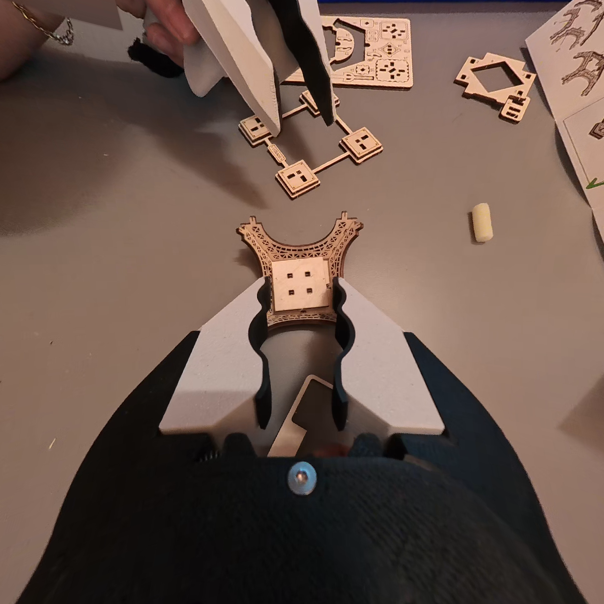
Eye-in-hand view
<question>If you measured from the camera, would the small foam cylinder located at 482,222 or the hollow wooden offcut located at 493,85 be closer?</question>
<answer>The small foam cylinder, I think.</answer>
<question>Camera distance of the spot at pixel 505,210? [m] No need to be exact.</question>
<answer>The depth is 0.18 m.</answer>
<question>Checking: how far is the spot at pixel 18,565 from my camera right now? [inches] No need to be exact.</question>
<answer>Depth: 5 in.</answer>
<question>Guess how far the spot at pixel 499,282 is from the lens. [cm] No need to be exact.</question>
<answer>Around 17 cm.</answer>
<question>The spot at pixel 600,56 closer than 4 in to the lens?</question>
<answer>No.</answer>
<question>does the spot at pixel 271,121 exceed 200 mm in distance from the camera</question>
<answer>No.</answer>
